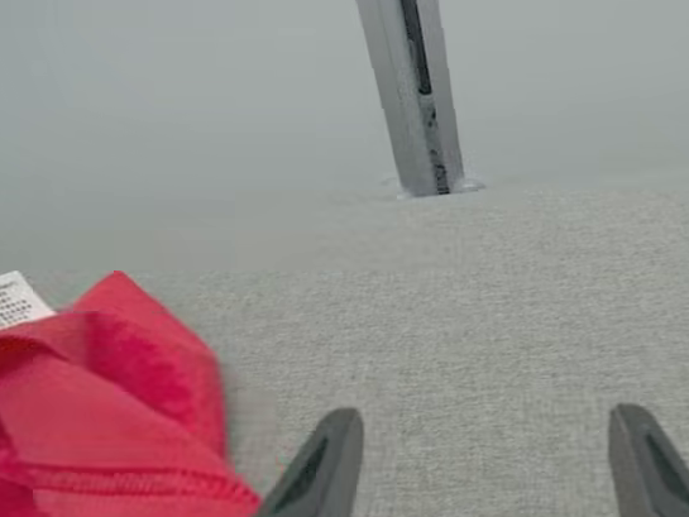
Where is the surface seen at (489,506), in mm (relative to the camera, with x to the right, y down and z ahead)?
(37, 65, 154)

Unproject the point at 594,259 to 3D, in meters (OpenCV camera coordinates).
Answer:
(0.101, -0.001, 0.246)

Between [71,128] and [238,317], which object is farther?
[71,128]

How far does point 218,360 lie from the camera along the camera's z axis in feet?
0.798

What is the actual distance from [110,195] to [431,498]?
615 millimetres

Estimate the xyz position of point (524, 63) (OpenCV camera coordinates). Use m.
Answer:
(0.158, -0.172, 0.566)

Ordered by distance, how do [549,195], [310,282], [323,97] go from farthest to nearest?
[323,97]
[549,195]
[310,282]

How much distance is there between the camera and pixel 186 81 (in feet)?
2.084

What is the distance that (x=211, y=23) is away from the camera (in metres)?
0.605

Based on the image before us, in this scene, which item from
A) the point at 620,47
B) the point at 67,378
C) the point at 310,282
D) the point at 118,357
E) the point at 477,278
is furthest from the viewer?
the point at 620,47

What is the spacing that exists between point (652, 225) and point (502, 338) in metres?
0.105

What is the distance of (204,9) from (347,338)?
44.8 centimetres

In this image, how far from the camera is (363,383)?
0.211m

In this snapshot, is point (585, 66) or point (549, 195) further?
point (585, 66)

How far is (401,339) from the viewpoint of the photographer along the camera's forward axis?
0.744 feet

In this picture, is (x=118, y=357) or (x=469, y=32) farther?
(x=469, y=32)

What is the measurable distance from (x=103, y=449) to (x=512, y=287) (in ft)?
0.497

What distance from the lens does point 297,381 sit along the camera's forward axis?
0.723ft

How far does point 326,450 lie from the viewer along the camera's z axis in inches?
3.62

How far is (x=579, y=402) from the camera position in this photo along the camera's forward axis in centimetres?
17.7

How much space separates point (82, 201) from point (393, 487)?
624 millimetres

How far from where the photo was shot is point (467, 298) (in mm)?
240

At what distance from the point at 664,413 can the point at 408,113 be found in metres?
0.481
